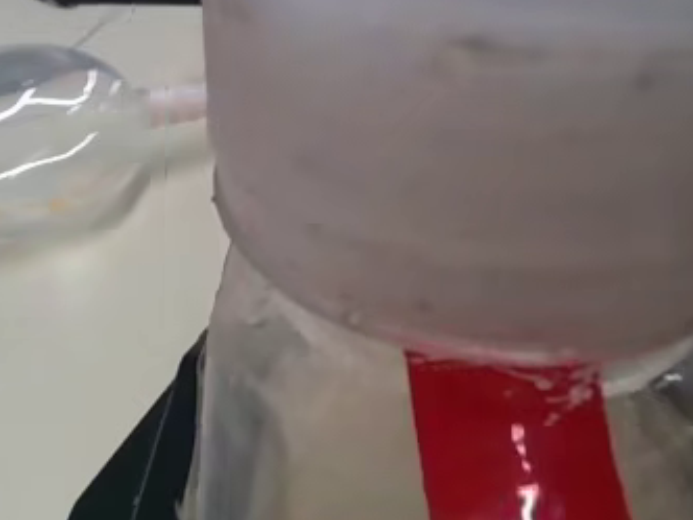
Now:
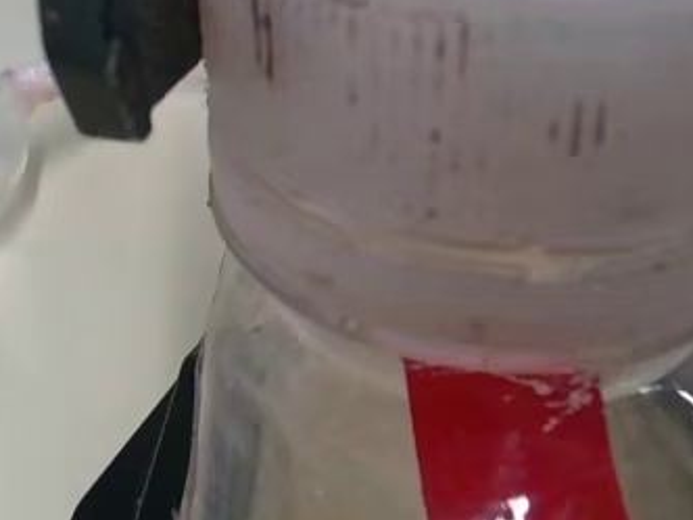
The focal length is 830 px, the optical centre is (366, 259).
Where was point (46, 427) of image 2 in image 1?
[85, 403]
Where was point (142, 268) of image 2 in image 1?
[210, 287]
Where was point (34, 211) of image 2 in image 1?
[131, 216]
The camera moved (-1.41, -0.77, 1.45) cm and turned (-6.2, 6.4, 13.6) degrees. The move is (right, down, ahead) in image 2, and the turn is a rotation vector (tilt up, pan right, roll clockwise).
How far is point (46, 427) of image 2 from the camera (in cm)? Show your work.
In image 1: (85, 403)
Lens distortion: small
With the camera's turn undone = (85, 403) rotated by (6.2, -6.4, -13.6) degrees = (17, 391)
Shift in y = 391 − 427 = -36 px
Pixels from centre = 391 − 259 = 132 px
Depth = (focal length × move down − pixels from centre × move ahead) ÷ shift = (830 × (-0.77) − 132 × 1.45) ÷ (-36) = (-639.1 − 191.4) ÷ (-36) = -830.5 ÷ (-36) = 23.1 cm
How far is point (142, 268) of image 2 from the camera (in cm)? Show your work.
In image 1: (210, 287)
Lens distortion: small
With the camera's turn undone = (210, 287) rotated by (6.2, -6.4, -13.6) degrees = (113, 245)
Shift in x = 113 − 142 = -29 px
Pixels from centre = 113 − 366 = -253 px
Depth = (focal length × move right − pixels from centre × move ahead) ÷ shift = (830 × (-1.41) − (-253) × 1.45) ÷ (-29) = (-1170.3 − (-366.85)) ÷ (-29) = -803.45 ÷ (-29) = 27.7 cm
